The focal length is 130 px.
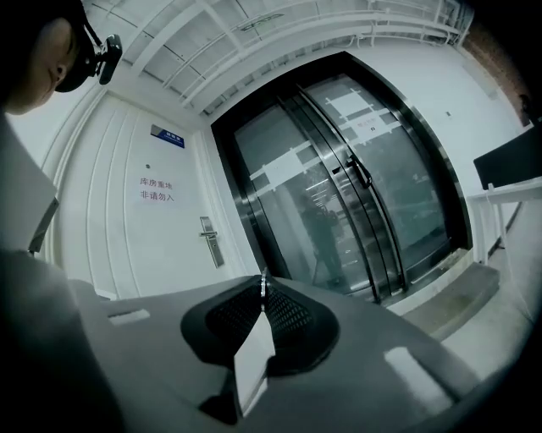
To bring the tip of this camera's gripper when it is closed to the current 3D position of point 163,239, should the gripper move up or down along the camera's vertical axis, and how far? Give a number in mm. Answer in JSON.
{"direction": "down", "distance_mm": 70}

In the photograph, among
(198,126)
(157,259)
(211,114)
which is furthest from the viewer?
(211,114)

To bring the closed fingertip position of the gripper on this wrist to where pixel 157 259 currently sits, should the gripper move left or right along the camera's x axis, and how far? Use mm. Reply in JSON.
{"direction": "left", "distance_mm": 479}

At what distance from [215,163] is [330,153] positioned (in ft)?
3.303

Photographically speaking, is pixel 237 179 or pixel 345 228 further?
pixel 237 179

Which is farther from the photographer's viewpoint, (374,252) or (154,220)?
(374,252)

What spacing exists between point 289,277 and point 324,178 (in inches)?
34.33

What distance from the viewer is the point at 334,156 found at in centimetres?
89.2

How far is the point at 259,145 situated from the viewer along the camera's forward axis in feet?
3.804

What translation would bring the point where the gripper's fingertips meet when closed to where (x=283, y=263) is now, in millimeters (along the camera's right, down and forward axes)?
(118, 377, 941)

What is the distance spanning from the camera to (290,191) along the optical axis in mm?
1043

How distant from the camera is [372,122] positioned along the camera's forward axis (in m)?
0.777

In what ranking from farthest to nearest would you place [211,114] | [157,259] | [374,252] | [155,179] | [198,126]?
[211,114] → [198,126] → [374,252] → [155,179] → [157,259]

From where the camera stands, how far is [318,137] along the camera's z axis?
3.083 feet

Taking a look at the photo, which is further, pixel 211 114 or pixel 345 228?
pixel 211 114

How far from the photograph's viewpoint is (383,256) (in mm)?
745

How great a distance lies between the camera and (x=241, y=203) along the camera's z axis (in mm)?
1103

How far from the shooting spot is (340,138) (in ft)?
2.838

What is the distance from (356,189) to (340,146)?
0.370m

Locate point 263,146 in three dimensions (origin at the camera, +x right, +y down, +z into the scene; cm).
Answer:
(-6.3, -64.1, 114.1)

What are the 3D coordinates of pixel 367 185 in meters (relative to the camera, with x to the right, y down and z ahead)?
(0.706, -0.203, 0.791)

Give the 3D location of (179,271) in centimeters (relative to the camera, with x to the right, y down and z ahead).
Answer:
(-42.6, 27.0, 49.2)

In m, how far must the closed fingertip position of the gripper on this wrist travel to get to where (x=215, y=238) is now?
0.758

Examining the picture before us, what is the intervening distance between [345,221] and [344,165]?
0.429 meters

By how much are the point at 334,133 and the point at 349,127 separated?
0.152 meters

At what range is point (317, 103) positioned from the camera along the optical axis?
2.923 ft

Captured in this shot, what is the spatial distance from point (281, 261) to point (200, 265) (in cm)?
66.2
